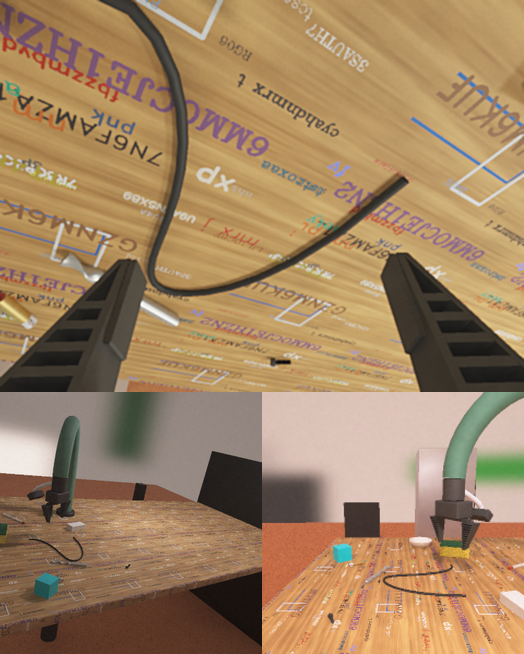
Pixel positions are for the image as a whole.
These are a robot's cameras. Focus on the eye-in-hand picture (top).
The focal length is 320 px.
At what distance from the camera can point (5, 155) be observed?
17.2cm

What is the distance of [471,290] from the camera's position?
0.925 feet

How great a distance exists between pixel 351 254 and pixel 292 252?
1.76 inches

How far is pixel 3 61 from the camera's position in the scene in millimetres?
139

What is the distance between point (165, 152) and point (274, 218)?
8.1cm

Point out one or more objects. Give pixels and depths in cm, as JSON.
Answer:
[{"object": "bolt", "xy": [279, 361], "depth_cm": 36.9}, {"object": "battery", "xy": [17, 312], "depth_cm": 26.9}]

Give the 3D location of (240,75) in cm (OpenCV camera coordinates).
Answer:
(-0.9, -5.4, 14.6)

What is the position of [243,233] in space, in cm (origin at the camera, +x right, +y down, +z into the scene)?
(-1.3, 2.5, 22.1)

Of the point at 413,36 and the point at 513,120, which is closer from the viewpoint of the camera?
the point at 413,36

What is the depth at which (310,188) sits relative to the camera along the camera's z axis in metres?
0.194

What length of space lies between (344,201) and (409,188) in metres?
0.040

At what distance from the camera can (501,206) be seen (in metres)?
0.210

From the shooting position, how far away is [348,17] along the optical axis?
0.131 meters

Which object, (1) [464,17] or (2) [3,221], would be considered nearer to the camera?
(1) [464,17]

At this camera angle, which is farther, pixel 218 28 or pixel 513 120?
pixel 513 120

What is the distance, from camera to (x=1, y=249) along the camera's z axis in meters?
0.225

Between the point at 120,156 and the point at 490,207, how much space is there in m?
0.229

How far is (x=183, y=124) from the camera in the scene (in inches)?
6.14
